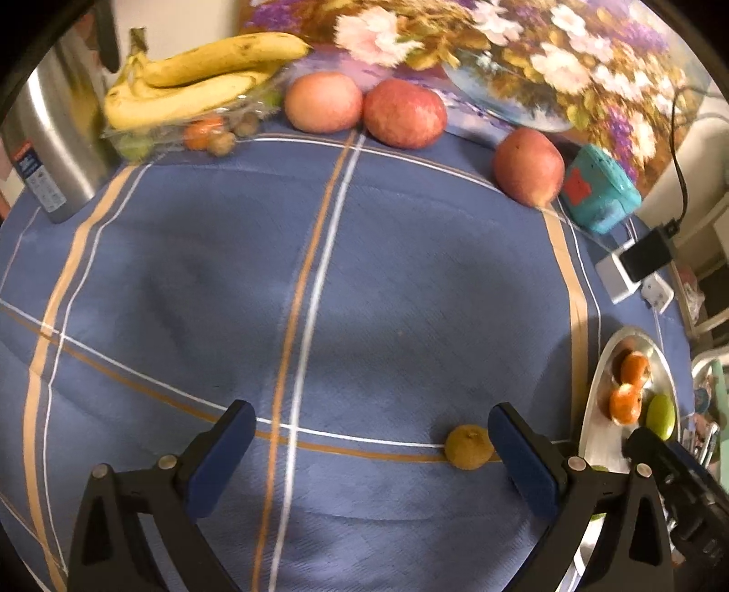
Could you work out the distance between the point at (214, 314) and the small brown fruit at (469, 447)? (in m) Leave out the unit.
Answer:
0.159
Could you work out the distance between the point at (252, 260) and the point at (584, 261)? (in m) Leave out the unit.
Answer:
0.306
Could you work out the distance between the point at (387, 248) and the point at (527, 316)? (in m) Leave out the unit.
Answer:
0.112
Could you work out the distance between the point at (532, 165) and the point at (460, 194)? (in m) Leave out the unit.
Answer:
0.075
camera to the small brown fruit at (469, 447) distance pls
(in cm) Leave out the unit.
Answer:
12.6
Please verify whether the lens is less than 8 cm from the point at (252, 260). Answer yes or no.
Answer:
no
